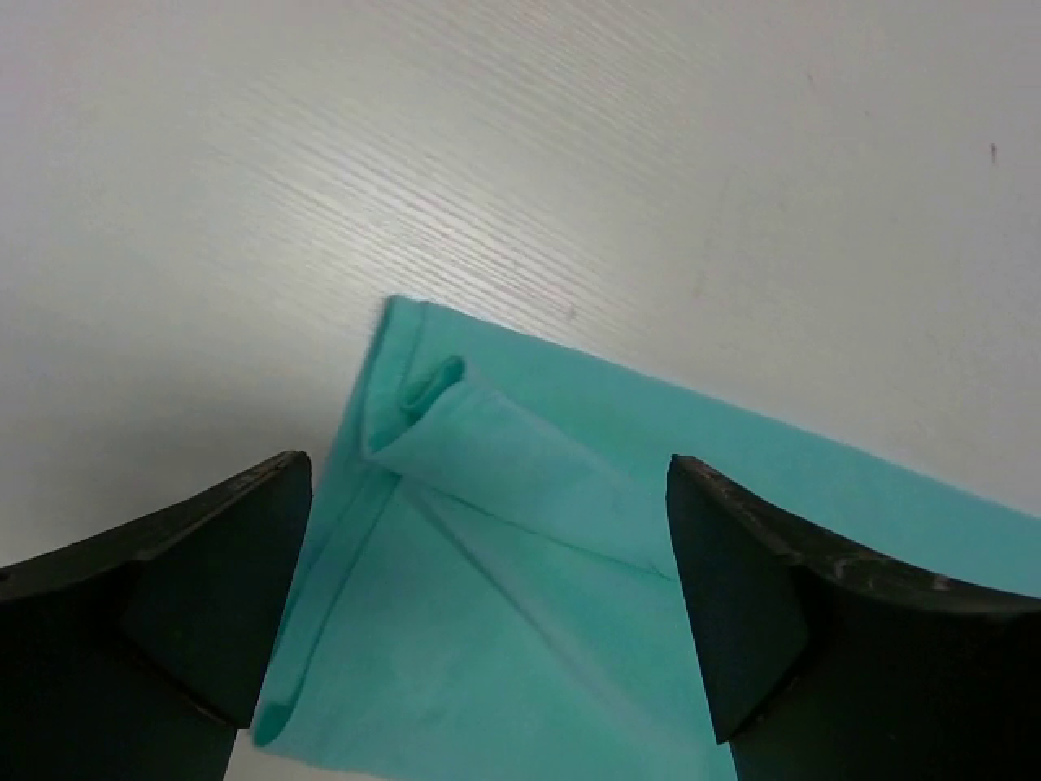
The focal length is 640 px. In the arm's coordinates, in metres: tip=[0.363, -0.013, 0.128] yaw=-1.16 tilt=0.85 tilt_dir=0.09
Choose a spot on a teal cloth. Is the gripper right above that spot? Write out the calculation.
Teal cloth: pixel (485, 619)
Spot straight below the gripper: (401, 414)
Offset right in the image ≈ 0.036 m
Offset up in the image ≈ -0.092 m
Image right, in the arm's axes = (cos(yaw), sin(yaw)) = (cos(-1.16), sin(-1.16)) = (0.399, -0.917)
Image up, in the arm's axes = (-sin(yaw), cos(yaw)) = (0.917, 0.399)
Move = offset right * image right + offset up * image up = 0.036 * (0.399, -0.917) + (-0.092) * (0.917, 0.399) = (-0.070, -0.070) m
Target = tip + move = (0.363, -0.013) + (-0.070, -0.070) = (0.293, -0.083) m
Distance to move = sqrt((-0.070)^2 + (-0.070)^2) = 0.099 m
Lined up (within 0.02 m)? 0.099 >= 0.02, so no
